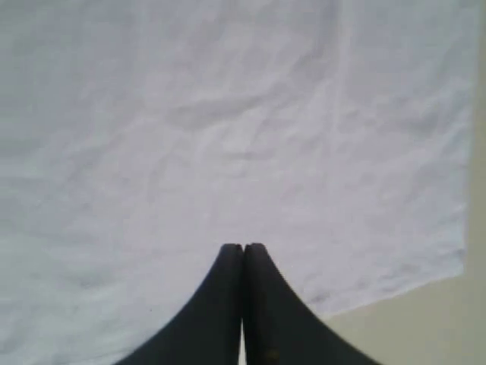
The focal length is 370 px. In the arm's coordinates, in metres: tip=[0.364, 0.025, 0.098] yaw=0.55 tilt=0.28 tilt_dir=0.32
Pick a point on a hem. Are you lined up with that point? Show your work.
Hem: at (394, 281)
Spot straight below the gripper: (187, 143)
Offset right in the image ≈ 0.167 m
Offset up in the image ≈ -0.131 m
Image right, in the arm's axes = (cos(yaw), sin(yaw)) = (cos(0.55), sin(0.55)) = (0.853, 0.523)
Image up, in the arm's axes = (-sin(yaw), cos(yaw)) = (-0.523, 0.853)
Move = offset right × image right + offset up × image up = 0.167 × (0.853, 0.523) + (-0.131) × (-0.523, 0.853) = (0.211, -0.024) m
New position = tip + move = (0.364, 0.025) + (0.211, -0.024) = (0.575, 0.001) m
Distance to move = √(0.211² + (-0.024)²) = 0.212 m
Lined up (within 0.02 m)? 0.212 ≥ 0.02, so no
